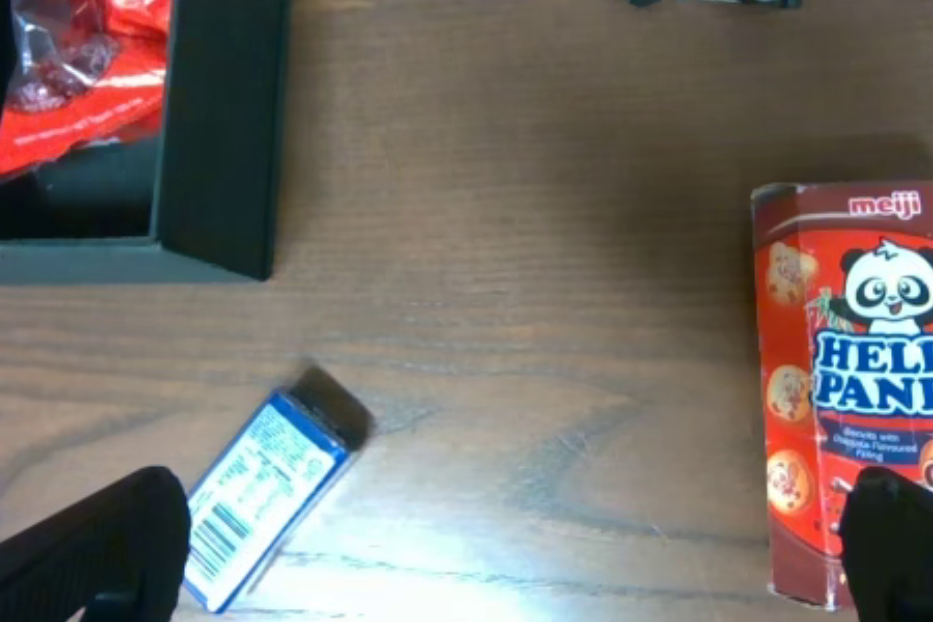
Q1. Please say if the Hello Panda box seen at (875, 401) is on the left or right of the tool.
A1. right

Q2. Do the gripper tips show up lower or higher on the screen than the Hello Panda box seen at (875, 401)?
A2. lower

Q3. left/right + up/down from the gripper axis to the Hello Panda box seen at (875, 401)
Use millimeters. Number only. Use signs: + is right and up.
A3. (119, -59)

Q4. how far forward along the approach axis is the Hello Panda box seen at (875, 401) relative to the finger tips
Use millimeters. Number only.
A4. 113

